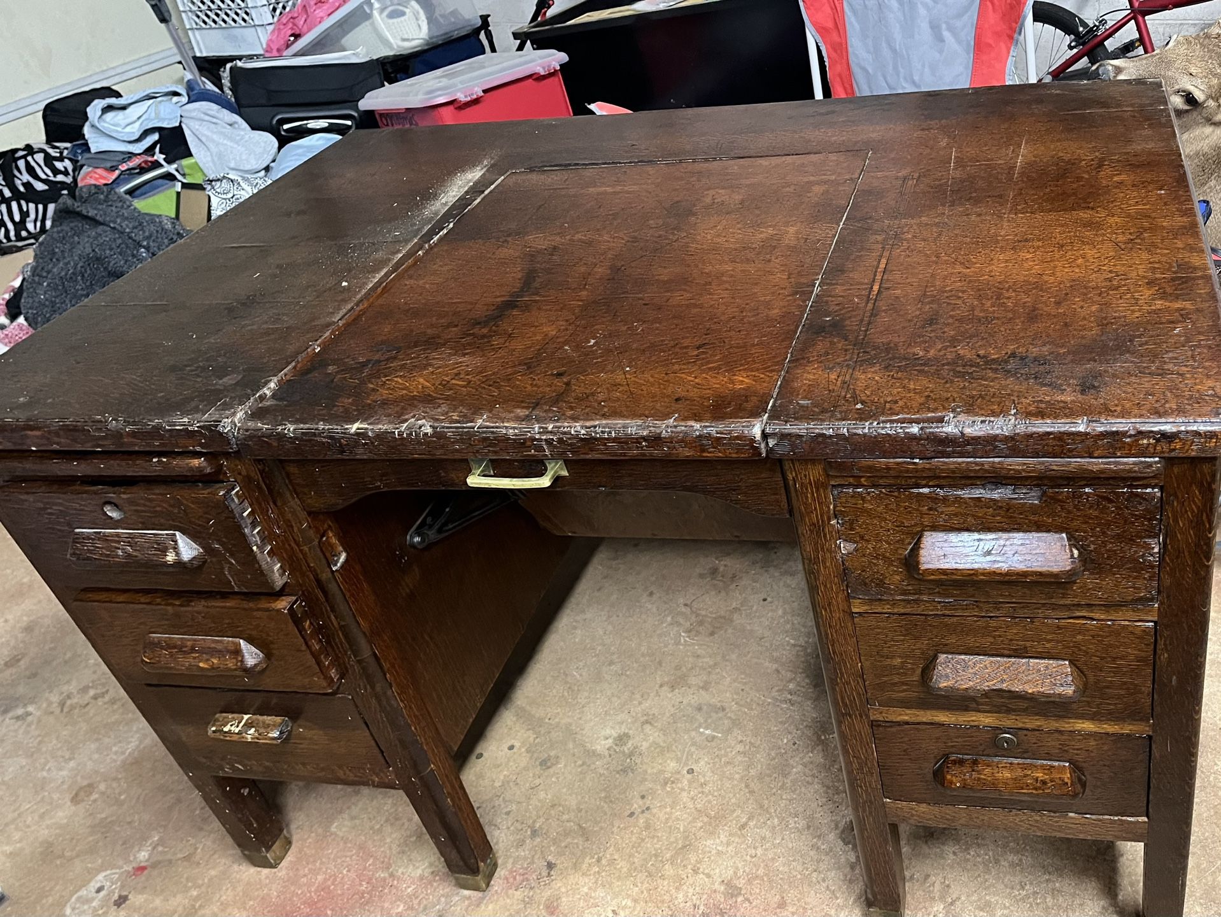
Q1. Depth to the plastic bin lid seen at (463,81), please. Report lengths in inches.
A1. 160.7

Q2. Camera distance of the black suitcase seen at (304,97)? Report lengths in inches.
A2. 188.6

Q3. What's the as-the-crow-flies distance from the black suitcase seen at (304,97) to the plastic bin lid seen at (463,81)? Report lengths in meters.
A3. 0.902

